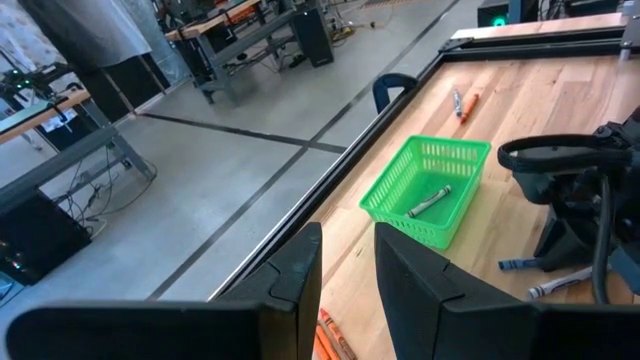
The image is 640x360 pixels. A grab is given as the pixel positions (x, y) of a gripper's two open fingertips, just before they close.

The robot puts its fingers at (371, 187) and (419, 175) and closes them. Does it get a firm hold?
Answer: Yes

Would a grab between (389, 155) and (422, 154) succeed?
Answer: No

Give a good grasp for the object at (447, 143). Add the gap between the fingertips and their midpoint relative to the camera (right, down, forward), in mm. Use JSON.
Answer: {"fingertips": [[435, 216], [455, 263]], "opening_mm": 68, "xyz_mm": [136, 61, 357]}

